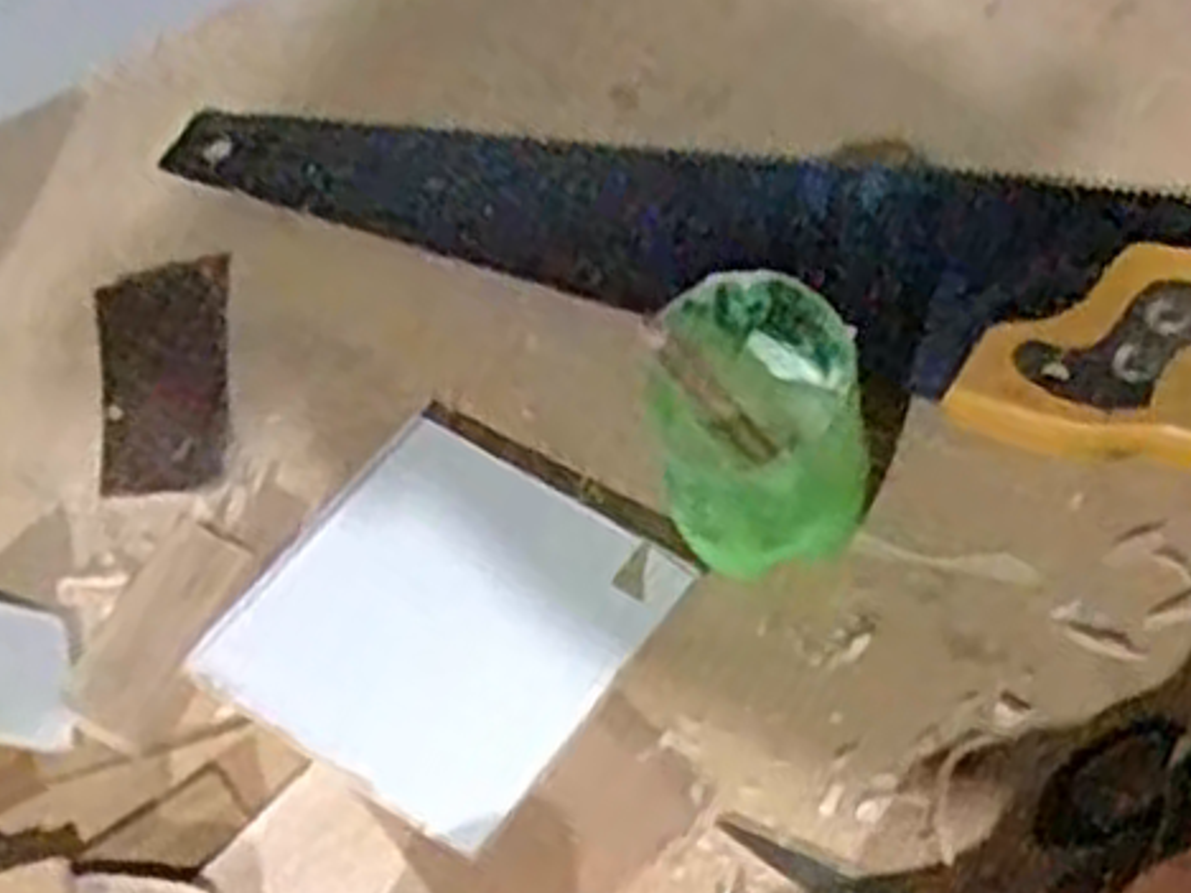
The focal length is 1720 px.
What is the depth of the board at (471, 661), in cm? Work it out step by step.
Endpoints: (570, 484), (341, 775)
True size ≈ 10.2 cm
Size in the image = √((570 - 341)² + (775 - 484)²) = 370 px
Depth = focal length × true size / size in the image = 1720 × 10.2 / 370 = 47.4 cm
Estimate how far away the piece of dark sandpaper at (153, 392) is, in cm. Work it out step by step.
Endpoints: (161, 265), (164, 495)
True size ≈ 7.1 cm
Size in the image = √((164 - 161)² + (495 - 265)²) = 230 px
Depth = focal length × true size / size in the image = 1720 × 7.1 / 230 = 53.1 cm
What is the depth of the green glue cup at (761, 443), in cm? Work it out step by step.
Endpoints: (757, 269), (755, 579)
True size ≈ 8.4 cm
Size in the image = √((757 - 755)² + (579 - 269)²) = 310 px
Depth = focal length × true size / size in the image = 1720 × 8.4 / 310 = 46.6 cm
